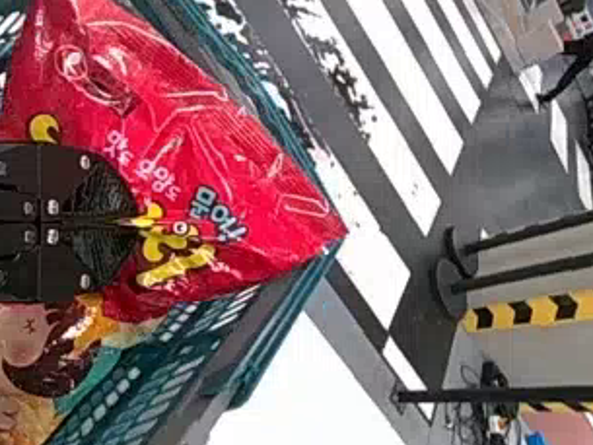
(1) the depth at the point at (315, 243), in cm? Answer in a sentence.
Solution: From where the picture was taken, the point at (315, 243) is about 26.9 cm away.
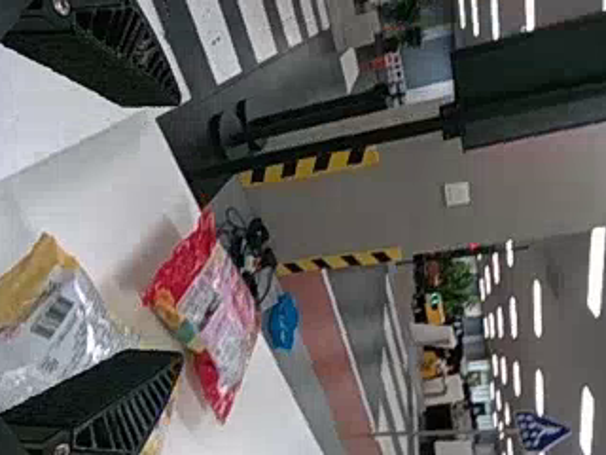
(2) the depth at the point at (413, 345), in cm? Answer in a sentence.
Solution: From where the picture was taken, the point at (413, 345) is about 893.9 cm away.
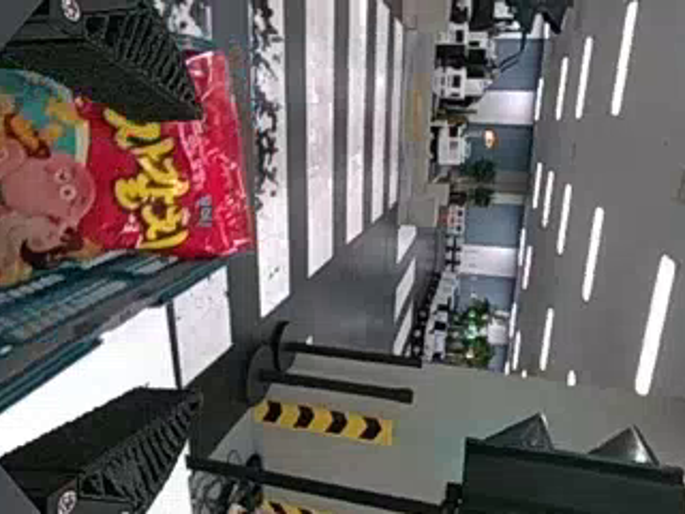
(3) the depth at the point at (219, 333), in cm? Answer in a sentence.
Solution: From where the picture was taken, the point at (219, 333) is about 223.4 cm away.
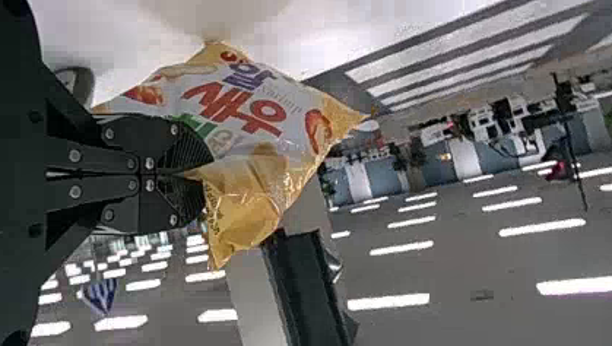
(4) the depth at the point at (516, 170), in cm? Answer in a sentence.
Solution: From where the picture was taken, the point at (516, 170) is about 1231.2 cm away.
